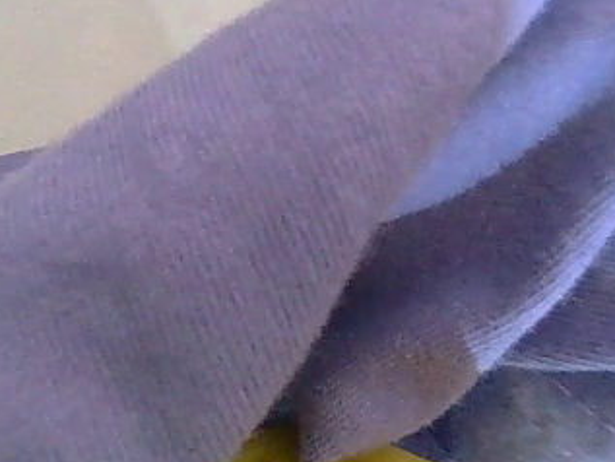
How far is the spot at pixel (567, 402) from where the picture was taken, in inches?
About 3.2 inches.

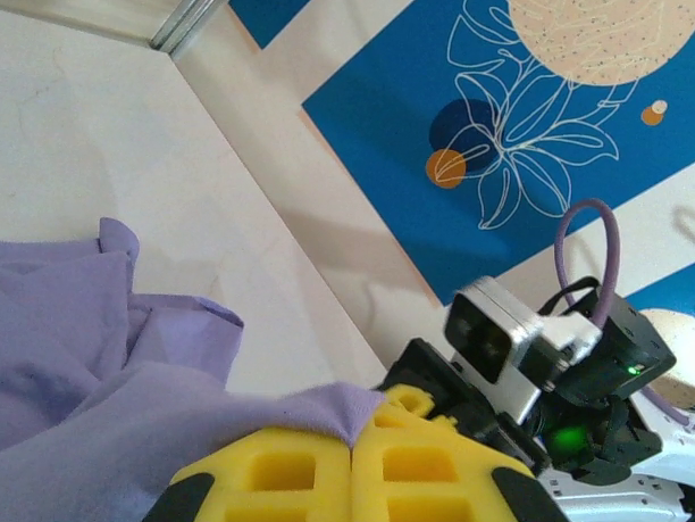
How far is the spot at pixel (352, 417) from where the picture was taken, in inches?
About 3.1 inches.

